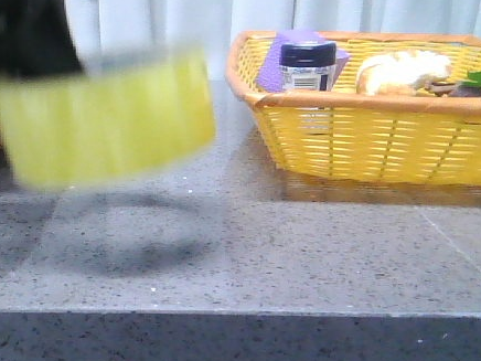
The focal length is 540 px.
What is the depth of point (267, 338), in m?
0.26
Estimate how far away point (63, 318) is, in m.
0.25
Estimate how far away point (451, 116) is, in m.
0.32
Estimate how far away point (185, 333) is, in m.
0.26
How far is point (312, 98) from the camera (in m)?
0.33
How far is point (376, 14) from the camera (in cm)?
82.7
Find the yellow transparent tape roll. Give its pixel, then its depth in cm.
(82, 129), 23.2 cm
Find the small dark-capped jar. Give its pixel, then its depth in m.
(309, 66), 0.470 m
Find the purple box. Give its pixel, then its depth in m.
(269, 80), 0.580 m
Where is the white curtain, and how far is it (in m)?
(121, 11), 0.794 m
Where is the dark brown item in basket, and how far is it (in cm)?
(459, 91), 53.1 cm
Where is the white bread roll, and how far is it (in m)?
(396, 73), 0.581 m
